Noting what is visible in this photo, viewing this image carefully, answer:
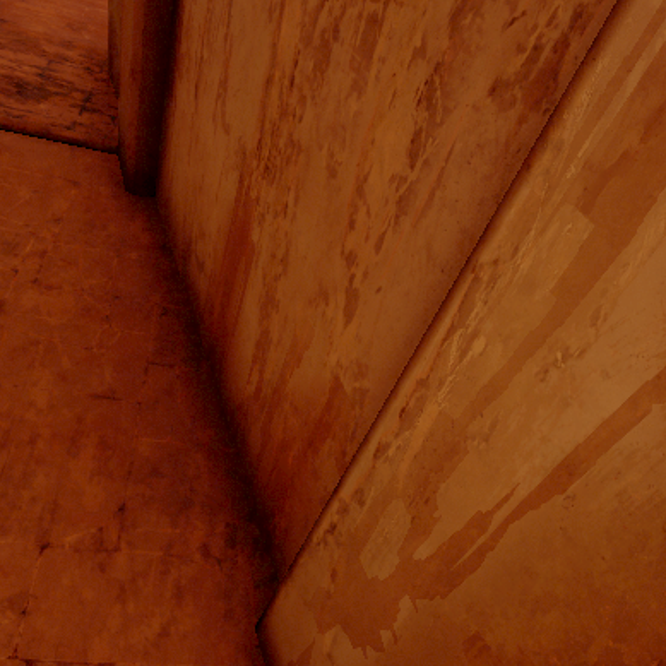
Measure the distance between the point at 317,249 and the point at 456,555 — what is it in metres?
1.58

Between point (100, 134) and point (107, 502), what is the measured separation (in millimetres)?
5070

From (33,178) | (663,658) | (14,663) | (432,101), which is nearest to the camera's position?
(663,658)

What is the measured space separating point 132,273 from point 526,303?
4.20 m

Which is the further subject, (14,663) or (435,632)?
(14,663)

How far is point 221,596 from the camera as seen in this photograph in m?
2.83

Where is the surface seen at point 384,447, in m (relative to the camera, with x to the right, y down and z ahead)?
(0.15, 0.37, 1.70)

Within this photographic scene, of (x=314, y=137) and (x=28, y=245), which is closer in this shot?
(x=314, y=137)

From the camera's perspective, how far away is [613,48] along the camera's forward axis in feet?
3.66

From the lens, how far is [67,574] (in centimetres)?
263

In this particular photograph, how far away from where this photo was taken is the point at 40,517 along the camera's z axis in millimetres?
2817

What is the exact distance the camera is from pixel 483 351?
53.2 inches

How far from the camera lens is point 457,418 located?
142cm

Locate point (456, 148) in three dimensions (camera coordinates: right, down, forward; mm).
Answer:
(350, -529, 1805)

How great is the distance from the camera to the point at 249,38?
11.0 ft

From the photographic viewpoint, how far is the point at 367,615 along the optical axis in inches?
69.6

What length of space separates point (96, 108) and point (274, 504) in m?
6.13

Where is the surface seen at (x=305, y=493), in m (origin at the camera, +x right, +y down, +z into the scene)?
(-0.15, 0.83, 2.71)

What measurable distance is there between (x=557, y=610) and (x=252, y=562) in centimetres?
228

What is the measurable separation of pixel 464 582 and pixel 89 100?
769cm

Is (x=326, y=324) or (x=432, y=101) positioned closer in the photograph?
(x=432, y=101)

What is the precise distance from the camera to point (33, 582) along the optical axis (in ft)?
8.32

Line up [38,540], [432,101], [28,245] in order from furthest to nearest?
[28,245], [38,540], [432,101]
